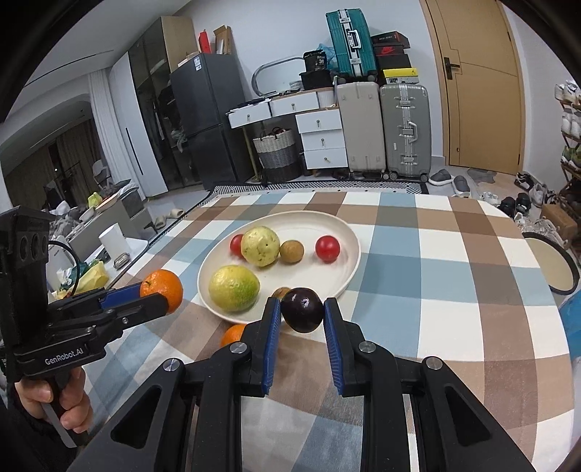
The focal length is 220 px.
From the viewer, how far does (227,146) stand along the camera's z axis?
6.549 ft

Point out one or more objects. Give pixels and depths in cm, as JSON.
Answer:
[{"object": "table", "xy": [454, 254], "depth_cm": 23.4}]

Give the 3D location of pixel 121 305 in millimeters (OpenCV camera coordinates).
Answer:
(-150, 45, 137)

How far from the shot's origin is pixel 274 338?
9.4 cm

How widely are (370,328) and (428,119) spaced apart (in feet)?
5.71

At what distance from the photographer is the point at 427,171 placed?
4.894ft

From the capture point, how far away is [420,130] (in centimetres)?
132.4

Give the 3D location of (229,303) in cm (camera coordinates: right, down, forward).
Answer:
(-7.0, 5.2, 20.6)

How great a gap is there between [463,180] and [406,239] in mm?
1520

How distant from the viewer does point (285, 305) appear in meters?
0.12

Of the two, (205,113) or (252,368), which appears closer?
(252,368)

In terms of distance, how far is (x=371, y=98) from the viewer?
1334mm

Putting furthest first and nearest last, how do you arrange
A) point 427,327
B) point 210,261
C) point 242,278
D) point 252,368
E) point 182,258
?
point 182,258 > point 210,261 > point 242,278 > point 427,327 > point 252,368

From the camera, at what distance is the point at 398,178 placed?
64.42 inches

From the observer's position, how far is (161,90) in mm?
1851

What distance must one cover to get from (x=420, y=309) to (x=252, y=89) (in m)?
2.67

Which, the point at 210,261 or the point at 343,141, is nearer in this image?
the point at 210,261

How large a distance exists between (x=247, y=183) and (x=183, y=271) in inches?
80.64
